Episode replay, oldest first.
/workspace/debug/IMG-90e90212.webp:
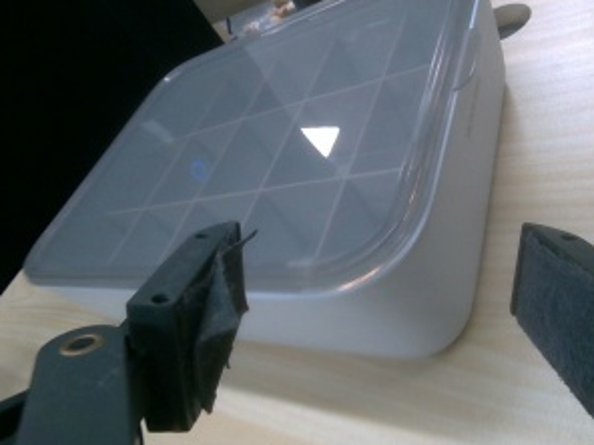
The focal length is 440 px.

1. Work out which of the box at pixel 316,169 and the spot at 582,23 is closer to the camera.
The box at pixel 316,169.
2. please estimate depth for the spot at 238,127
12.4 inches.
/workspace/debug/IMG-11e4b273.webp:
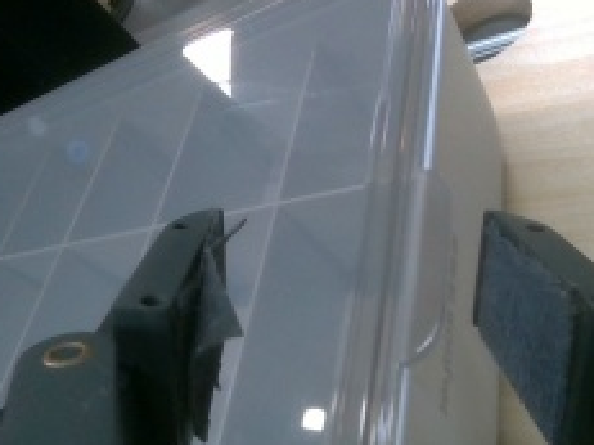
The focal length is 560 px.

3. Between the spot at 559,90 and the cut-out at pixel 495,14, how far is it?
2.9 inches.
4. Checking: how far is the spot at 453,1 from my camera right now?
10.8 inches.
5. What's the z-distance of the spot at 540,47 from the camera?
9.1 inches.
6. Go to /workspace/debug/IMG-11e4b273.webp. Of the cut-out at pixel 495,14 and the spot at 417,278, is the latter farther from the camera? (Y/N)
N.
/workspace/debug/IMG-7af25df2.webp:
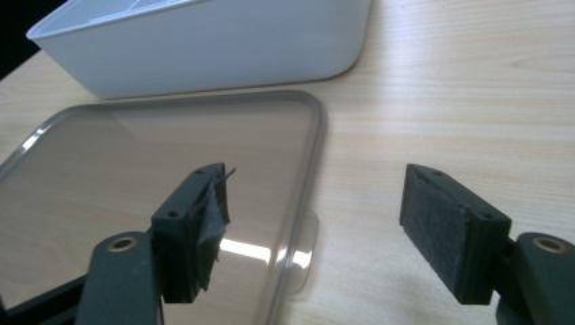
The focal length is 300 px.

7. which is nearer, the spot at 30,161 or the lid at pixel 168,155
The lid at pixel 168,155.
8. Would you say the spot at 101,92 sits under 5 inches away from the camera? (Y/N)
N.
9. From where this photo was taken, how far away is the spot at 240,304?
5.8 inches.
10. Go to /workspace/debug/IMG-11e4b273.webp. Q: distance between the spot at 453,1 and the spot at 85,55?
46.0 inches.
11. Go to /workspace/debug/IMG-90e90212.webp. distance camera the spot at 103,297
11.1 inches.
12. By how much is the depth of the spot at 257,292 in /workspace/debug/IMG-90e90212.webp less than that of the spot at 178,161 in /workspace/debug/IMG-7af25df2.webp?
1.6 inches.
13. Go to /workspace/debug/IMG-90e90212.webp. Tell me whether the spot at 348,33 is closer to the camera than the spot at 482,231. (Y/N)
N.
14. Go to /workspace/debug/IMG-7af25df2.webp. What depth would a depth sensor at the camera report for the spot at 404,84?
8.2 inches.
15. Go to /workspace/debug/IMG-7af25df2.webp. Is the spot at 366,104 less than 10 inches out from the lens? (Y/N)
Y.
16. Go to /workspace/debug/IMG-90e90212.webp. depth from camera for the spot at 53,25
50.8 inches.
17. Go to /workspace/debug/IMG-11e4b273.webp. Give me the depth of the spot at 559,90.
8.5 inches.
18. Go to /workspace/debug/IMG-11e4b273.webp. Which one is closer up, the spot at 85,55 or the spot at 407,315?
The spot at 407,315.
